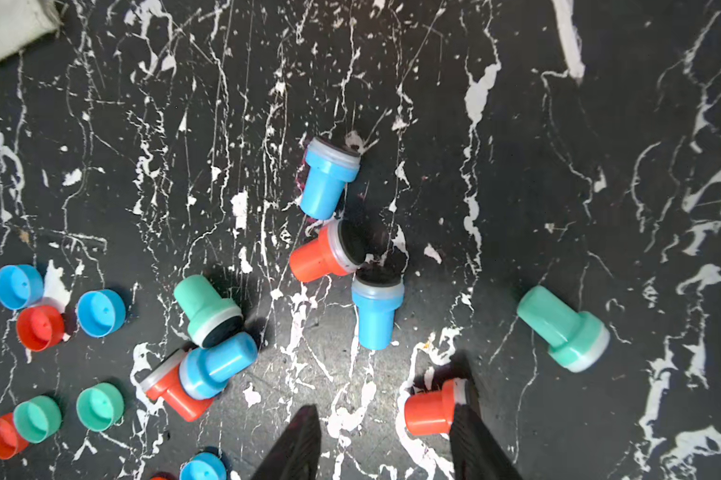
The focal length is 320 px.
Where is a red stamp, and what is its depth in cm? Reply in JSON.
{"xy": [431, 407], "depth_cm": 15.9}
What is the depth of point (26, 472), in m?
0.22
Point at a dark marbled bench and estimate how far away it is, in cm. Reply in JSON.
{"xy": [634, 101], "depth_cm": 15.1}
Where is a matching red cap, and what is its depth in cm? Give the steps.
Location: (40, 327)
Opposite edges: (35, 305), (46, 348)
Apparent size = sqrt((46 - 35)^2 + (348 - 305)^2) = 44 px
Real size: about 2.7 cm
Distance = focal length * real size / apparent size = 320 * 2.7 / 44 = 19.6 cm
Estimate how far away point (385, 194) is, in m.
0.17
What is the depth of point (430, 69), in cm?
16.3
